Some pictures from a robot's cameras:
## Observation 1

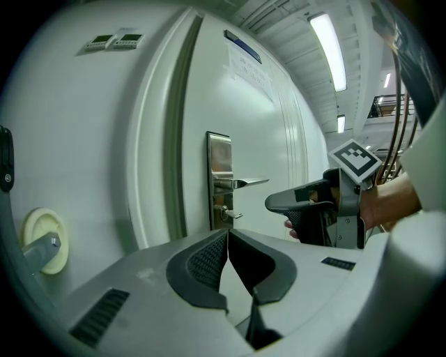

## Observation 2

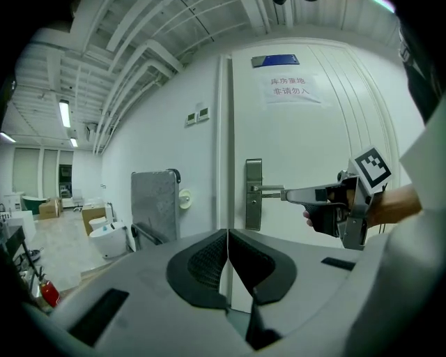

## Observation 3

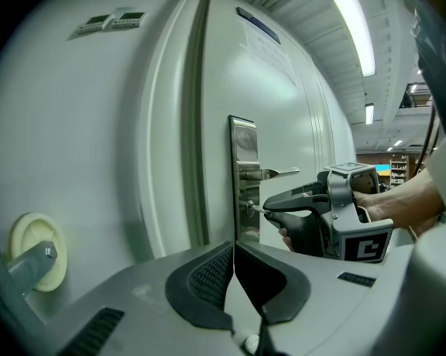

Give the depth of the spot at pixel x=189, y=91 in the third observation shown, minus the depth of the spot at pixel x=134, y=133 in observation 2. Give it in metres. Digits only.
-0.936
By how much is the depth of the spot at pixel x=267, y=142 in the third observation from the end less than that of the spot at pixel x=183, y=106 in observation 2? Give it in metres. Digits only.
0.322
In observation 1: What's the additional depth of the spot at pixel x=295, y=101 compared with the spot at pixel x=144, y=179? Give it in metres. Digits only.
0.564
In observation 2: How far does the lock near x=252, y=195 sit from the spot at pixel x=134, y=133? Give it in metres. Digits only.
1.683
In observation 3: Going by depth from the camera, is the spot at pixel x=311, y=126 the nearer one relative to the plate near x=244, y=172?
No
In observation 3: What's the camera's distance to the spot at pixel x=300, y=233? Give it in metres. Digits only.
0.150
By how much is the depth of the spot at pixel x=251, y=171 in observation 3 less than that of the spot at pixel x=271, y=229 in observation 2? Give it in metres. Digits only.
0.196
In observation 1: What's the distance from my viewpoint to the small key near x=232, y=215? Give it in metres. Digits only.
0.268
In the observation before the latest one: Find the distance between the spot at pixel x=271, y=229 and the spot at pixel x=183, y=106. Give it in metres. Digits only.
1.015
